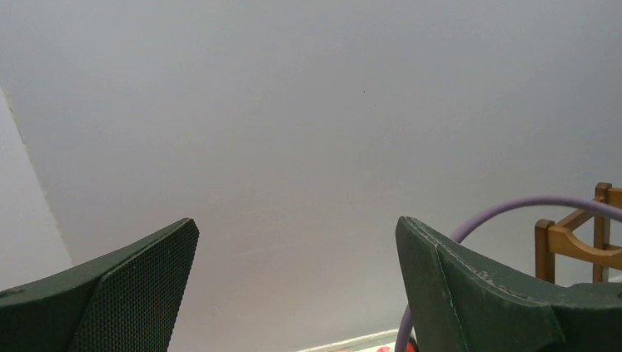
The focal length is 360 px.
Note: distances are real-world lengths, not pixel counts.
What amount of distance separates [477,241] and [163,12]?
2.331ft

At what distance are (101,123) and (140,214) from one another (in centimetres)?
16.5

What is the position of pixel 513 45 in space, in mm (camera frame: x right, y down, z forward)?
(360, -233, 636)

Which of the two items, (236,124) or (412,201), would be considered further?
(412,201)

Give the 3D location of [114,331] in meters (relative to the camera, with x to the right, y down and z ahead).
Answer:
(-0.048, 0.038, 0.087)

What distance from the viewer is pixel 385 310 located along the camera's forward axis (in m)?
0.74

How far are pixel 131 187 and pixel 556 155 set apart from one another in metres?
0.80

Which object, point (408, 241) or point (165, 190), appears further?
point (165, 190)

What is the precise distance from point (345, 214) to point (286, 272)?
15.9cm

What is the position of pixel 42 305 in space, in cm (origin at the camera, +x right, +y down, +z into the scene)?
(-4.8, 2.3, 6.4)

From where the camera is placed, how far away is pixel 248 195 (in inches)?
25.40

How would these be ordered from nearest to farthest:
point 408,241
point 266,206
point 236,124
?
point 408,241 < point 236,124 < point 266,206

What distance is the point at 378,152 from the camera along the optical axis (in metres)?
0.65

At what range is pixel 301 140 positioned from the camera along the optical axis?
0.63 metres

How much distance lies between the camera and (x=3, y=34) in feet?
1.80

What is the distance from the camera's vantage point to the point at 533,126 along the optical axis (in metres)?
0.68

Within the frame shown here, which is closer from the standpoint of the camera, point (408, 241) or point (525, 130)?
point (408, 241)

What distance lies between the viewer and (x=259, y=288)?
0.69m

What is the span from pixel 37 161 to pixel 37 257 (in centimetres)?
15.9

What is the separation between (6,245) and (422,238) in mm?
605

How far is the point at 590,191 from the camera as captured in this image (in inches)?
28.77

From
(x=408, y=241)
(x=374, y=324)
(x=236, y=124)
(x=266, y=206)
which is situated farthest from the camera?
(x=374, y=324)

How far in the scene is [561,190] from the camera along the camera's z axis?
2.367ft
